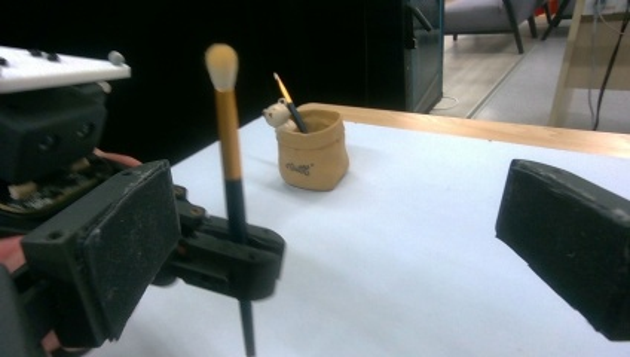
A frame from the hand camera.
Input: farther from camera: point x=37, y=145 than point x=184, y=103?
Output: no
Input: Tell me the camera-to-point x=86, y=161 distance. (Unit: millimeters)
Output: approximately 158 millimetres
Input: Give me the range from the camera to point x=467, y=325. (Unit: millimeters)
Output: approximately 218 millimetres
